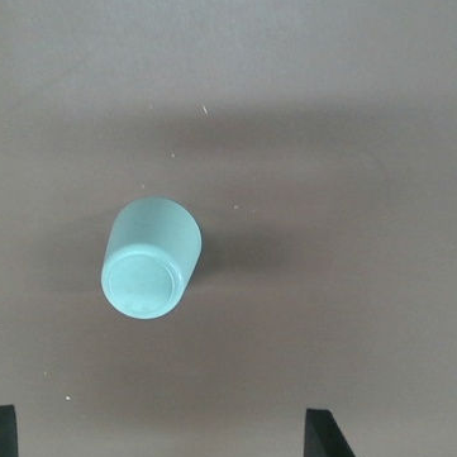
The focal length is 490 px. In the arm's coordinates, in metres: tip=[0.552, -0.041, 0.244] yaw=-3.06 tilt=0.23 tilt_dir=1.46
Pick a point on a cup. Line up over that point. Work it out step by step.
Cup: at (151, 257)
Where the gripper would land: (194, 214)
Offset right in the image ≈ -0.025 m
Offset up in the image ≈ -0.005 m
Image right, in the arm's axes = (cos(yaw), sin(yaw)) = (cos(-3.06), sin(-3.06)) = (-0.997, -0.082)
Image up, in the arm's axes = (-sin(yaw), cos(yaw)) = (0.082, -0.997)
Move = offset right × image right + offset up × image up = -0.025 × (-0.997, -0.082) + (-0.005) × (0.082, -0.997) = (0.025, 0.007) m
Target = tip + move = (0.552, -0.041) + (0.025, 0.007) = (0.577, -0.034) m
Distance to move = √(0.025² + 0.007²) = 0.026 m
Lined up to begin with (within 0.02 m)? 0.026 ≥ 0.02, so no
